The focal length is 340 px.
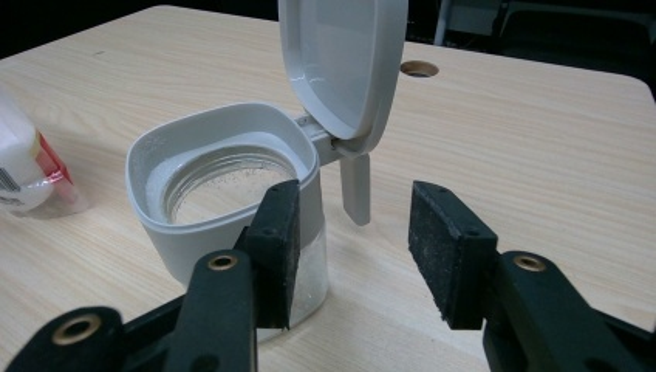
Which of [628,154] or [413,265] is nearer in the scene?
[413,265]

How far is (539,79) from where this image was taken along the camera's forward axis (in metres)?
0.400

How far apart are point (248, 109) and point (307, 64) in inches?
1.45

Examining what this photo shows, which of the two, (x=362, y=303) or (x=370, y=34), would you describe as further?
(x=362, y=303)

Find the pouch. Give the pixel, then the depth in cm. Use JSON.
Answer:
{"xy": [23, 171], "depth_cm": 22.0}

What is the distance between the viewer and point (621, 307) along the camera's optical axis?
0.196 meters

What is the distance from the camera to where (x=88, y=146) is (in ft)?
1.060

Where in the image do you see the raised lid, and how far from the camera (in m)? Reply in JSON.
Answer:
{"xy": [341, 62], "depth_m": 0.141}

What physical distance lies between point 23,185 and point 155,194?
0.146m

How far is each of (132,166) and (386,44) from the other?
0.377 feet

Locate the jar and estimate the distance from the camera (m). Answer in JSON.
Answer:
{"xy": [166, 233], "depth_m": 0.112}

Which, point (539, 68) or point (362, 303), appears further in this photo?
point (539, 68)

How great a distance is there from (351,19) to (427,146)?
20.5 centimetres

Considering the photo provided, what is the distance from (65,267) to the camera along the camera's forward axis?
22.4 cm

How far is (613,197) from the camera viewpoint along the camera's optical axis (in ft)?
0.849

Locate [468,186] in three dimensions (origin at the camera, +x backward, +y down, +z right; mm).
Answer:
(-271, 1, 113)

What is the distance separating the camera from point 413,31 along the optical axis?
1.926 meters

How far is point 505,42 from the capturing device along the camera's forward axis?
996mm

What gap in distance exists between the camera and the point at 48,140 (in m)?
0.332

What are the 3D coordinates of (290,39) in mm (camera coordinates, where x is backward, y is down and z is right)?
(-159, -69, -18)
